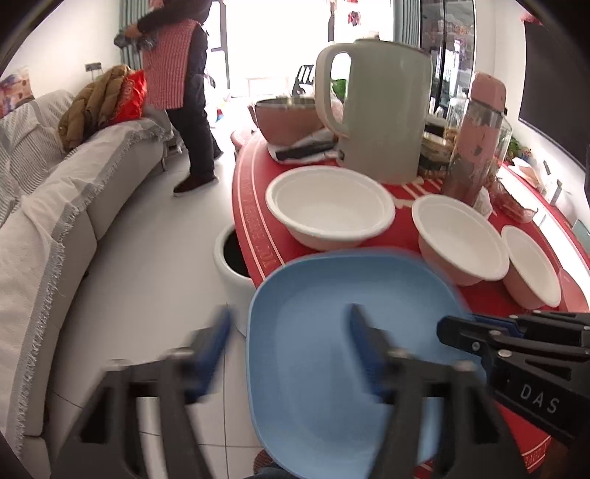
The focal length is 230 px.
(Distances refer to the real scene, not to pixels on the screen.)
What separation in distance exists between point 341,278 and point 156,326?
0.690 m

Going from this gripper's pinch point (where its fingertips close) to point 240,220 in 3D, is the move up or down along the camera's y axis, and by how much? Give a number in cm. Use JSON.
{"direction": "up", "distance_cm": 7.1}

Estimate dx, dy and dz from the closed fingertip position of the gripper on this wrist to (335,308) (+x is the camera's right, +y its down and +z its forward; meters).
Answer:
(0.032, 0.005, 0.022)

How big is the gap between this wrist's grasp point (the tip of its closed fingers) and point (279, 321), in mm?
14

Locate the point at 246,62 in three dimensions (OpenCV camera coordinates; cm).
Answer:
(-72.6, -319.0, 277.0)

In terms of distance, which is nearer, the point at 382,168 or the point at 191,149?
the point at 382,168

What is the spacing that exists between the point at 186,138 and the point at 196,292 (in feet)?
2.618

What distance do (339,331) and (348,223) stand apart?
135mm

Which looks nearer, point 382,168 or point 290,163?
point 382,168

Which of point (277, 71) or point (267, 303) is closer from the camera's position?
point (267, 303)

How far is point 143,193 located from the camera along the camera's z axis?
3.848 feet

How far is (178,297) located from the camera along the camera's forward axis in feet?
2.298

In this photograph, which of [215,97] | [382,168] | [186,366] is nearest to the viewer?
[186,366]

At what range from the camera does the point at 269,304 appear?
14.2 centimetres

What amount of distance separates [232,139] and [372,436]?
86.7cm

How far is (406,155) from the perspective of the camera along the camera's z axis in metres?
0.309

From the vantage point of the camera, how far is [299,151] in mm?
369

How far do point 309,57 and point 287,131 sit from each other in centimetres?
390.3

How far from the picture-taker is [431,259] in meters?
0.191

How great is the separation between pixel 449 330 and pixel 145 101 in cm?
153.2

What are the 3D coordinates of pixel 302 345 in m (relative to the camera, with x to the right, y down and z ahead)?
(0.008, 0.057, 0.131)

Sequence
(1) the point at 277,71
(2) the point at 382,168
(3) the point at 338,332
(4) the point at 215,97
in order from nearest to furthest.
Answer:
(3) the point at 338,332, (2) the point at 382,168, (4) the point at 215,97, (1) the point at 277,71

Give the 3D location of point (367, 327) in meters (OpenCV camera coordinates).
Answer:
(0.033, 0.032, 0.088)

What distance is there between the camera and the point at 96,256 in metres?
0.794

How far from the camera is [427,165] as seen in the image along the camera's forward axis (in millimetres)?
342

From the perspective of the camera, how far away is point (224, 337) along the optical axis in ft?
0.295

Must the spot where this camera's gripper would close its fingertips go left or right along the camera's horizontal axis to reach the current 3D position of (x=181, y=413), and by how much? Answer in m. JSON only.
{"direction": "left", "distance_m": 0.030}
